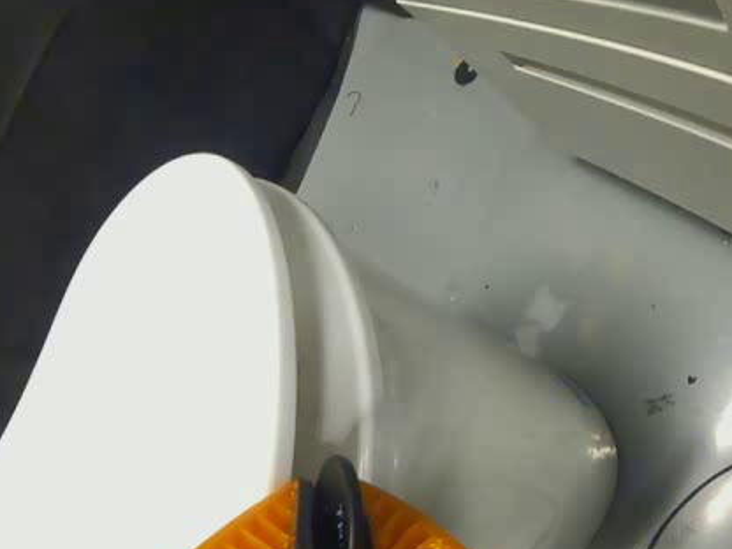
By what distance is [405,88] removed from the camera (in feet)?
2.931

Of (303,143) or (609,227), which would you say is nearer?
(609,227)

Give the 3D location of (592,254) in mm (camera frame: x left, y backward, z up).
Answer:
(-248, -599, 23)

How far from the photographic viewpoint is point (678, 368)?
19.71 inches

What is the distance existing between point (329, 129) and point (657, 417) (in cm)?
77.4

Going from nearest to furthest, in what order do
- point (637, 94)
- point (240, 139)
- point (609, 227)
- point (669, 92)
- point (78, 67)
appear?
point (669, 92), point (637, 94), point (609, 227), point (78, 67), point (240, 139)

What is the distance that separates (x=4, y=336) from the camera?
878 mm

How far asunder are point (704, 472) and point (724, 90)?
1.358 feet

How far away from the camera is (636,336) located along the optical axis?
54.1cm

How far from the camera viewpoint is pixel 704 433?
0.461 metres

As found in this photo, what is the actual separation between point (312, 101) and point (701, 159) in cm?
90.3

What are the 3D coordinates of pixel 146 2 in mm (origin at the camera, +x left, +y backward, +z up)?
(369, -825, 526)

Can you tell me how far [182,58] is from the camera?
0.903m

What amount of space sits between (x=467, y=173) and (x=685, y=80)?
520 millimetres

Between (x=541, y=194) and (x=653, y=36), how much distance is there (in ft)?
1.496

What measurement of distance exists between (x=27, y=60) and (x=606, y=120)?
837 millimetres

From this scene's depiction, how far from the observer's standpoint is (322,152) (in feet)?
3.301

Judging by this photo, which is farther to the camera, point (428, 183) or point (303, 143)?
point (303, 143)

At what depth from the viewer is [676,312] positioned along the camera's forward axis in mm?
517

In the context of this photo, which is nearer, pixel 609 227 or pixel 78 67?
pixel 609 227

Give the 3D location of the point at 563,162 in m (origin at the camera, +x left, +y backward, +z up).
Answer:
(-0.238, -0.649, 0.150)

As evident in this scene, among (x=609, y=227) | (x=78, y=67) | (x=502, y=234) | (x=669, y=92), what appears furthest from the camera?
(x=78, y=67)

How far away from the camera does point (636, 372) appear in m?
0.532
